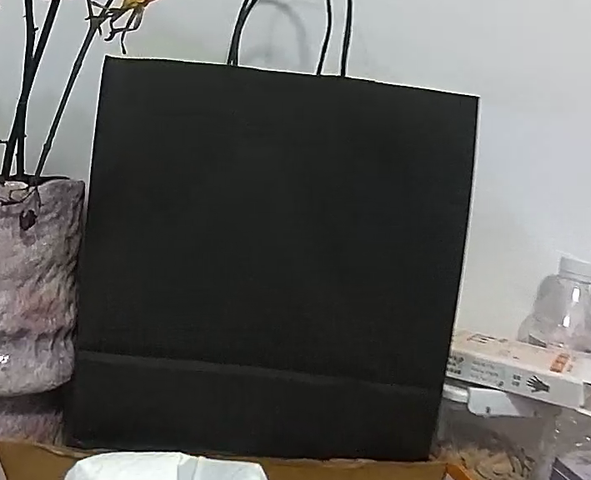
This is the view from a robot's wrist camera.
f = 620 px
pixel (571, 307) depth estimate - 52.7 centimeters
depth at pixel (551, 87) - 53.7 centimeters
foreground pick, pixel (128, 324) vs pixel (305, 64) - pixel (128, 324)
sensor-to-pixel (3, 206) distance - 36.4 centimeters
pixel (589, 371) camera distance - 42.5 centimeters
estimated 3D distance, pixel (551, 87) to pixel (589, 371) - 26.1 centimeters
pixel (176, 422) depth from viewpoint - 40.2 centimeters
3D distance between pixel (3, 206) and pixel (176, 422) - 18.5 centimeters
